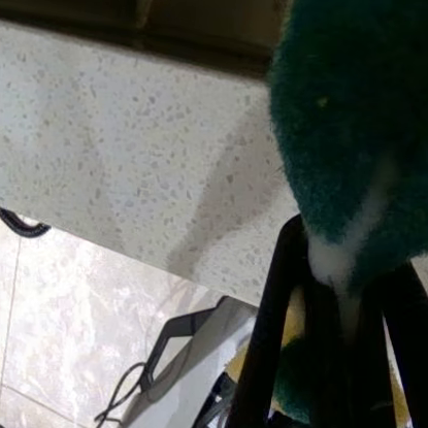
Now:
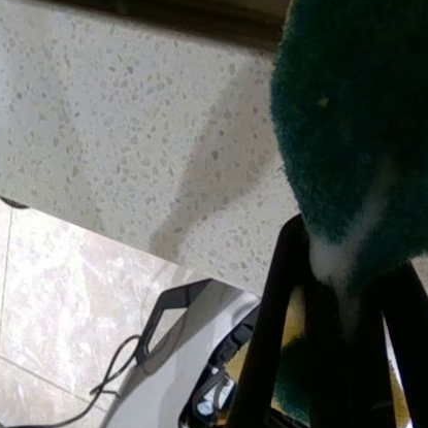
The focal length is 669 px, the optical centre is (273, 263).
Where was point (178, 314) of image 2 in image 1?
[183, 342]
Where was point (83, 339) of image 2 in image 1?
[86, 368]
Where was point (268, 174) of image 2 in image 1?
[279, 197]
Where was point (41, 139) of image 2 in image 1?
[66, 164]
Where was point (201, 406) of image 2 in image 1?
out of view
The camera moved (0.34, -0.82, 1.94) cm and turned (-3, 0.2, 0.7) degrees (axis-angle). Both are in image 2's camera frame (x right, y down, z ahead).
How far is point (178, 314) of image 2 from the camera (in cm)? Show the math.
In image 1: (183, 342)
Lens distortion: small
Corrected for the turn = (183, 342) rotated by (3, -0.2, -0.7) degrees = (182, 308)
Parallax in y = 308 - 314 = -6 px, too small to triangulate
Estimated depth ≈ 110.8 cm
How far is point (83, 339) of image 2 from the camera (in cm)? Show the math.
In image 1: (86, 368)
Lens distortion: small
Corrected for the turn = (86, 368) rotated by (3, -0.2, -0.7) degrees = (86, 335)
Parallax in y = 335 - 339 = -4 px, too small to triangulate
Estimated depth ≈ 147.1 cm
